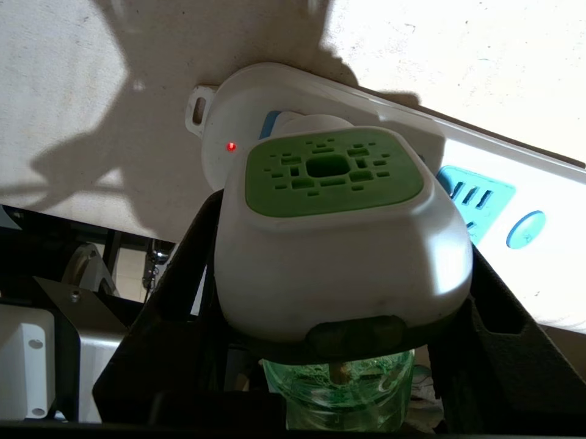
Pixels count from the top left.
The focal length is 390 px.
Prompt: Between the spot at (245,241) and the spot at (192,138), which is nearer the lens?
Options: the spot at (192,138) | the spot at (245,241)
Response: the spot at (245,241)

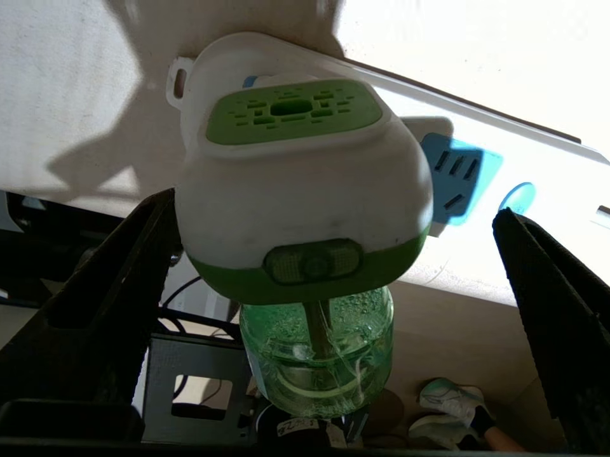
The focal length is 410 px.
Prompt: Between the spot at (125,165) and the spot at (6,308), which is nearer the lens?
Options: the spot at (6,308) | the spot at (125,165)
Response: the spot at (125,165)

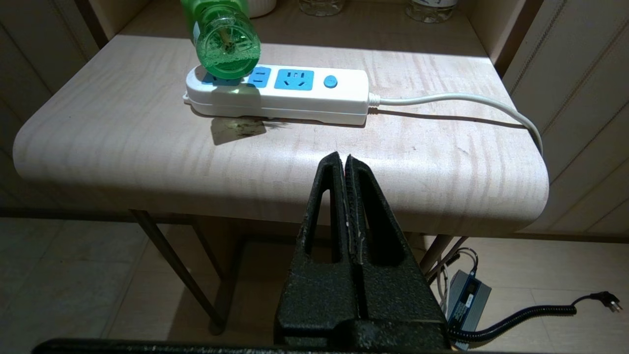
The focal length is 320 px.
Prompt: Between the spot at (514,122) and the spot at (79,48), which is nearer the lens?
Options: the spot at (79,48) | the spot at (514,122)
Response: the spot at (514,122)

